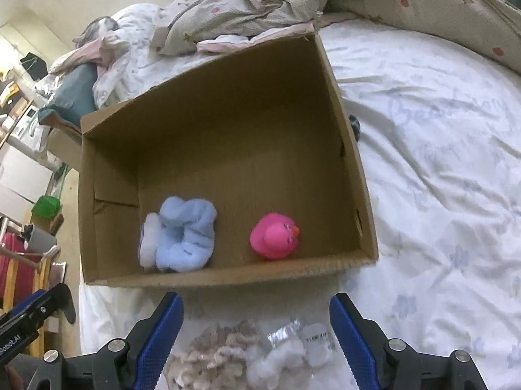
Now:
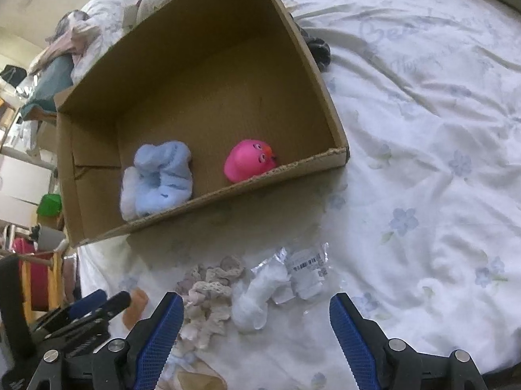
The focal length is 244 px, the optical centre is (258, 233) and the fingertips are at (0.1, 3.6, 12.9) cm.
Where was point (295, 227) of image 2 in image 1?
[309, 301]
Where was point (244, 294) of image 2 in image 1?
[263, 361]
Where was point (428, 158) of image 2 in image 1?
[433, 253]
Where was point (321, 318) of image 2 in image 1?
[324, 381]
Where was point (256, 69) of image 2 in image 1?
[291, 140]
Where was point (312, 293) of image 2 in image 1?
[320, 363]
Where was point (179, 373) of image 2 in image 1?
out of view
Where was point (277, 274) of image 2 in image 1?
[295, 348]
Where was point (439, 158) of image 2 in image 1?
[443, 253]
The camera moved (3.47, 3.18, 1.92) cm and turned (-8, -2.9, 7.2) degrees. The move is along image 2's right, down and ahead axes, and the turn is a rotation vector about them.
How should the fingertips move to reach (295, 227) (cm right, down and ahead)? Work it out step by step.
In image 1: (309, 301)
Lens distortion: too large to triangulate
Depth by eye ≈ 20.6 cm
Right of the camera = (x - centre x) · depth / focal length = (295 - 258) · 20.6 / 244 = 3.1 cm
Down from the camera = (y - centre y) · depth / focal length = (227 - 233) · 20.6 / 244 = -0.5 cm
From the fingertips = (right, down, depth) - fingertips = (3.1, -0.5, 20.6) - (0.1, 3.6, 12.9) = (3.0, -4.1, 7.7) cm
Between the fingers? no
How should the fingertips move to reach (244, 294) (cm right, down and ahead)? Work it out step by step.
In image 1: (263, 361)
Lens distortion: noticeable, but triangulation still works here
With the camera's turn undone = (263, 361) rotated by (8, 2.9, -7.2) degrees = (288, 318)
Disparity in x = 288 - 244 = 44 px
Pixels from centre = 288 - 258 = 30 px
Depth = (focal length · move right - pixels from centre · move ahead) / disparity = (244 · 3.47 - 30 · 1.92) / 44 = (846.68 - 57.6) / 44 = 789.08 / 44 = 17.9 cm
Right of the camera = (x - centre x) · depth / focal length = (244 - 258) · 17.9 / 244 = -1.0 cm
Down from the camera = (y - centre y) · depth / focal length = (294 - 233) · 17.9 / 244 = 4.5 cm
From the fingertips = (right, down, depth) - fingertips = (-1.0, 4.5, 17.9) - (0.1, 3.6, 12.9) = (-1.1, 0.9, 5.0) cm
Between the fingers? no
